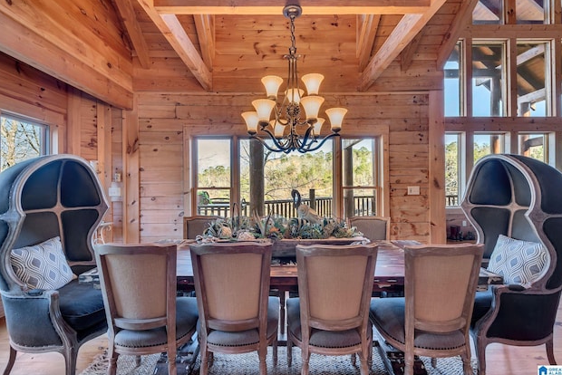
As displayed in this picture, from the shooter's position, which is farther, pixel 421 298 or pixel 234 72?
pixel 234 72

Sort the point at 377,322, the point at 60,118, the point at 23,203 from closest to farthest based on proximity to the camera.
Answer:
the point at 377,322 → the point at 23,203 → the point at 60,118

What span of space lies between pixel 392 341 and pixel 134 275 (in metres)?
1.61

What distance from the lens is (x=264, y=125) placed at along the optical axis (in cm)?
238

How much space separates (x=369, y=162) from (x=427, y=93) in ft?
4.25

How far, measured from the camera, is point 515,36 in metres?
4.68

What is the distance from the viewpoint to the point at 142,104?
4146 mm

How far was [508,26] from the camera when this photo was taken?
15.3ft

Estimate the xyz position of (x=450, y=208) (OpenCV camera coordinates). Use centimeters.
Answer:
(295, 37, 493)

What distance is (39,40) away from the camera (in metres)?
2.51

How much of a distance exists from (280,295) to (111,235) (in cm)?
289

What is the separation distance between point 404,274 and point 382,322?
17.4 inches

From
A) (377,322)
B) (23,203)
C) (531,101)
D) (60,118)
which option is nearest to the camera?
(377,322)

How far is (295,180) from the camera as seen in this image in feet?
14.2

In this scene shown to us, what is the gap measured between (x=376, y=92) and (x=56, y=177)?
4031mm

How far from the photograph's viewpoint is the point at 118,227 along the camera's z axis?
4.12 metres

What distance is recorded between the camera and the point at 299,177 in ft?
14.1

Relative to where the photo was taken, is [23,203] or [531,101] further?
[531,101]

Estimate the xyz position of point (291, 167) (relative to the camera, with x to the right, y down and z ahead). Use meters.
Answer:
(0.16, -0.31, 4.30)

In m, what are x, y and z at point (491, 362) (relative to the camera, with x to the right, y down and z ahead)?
(1.66, 1.38, 2.24)

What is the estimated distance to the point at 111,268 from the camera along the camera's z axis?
164 cm

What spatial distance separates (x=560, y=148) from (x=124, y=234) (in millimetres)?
7080
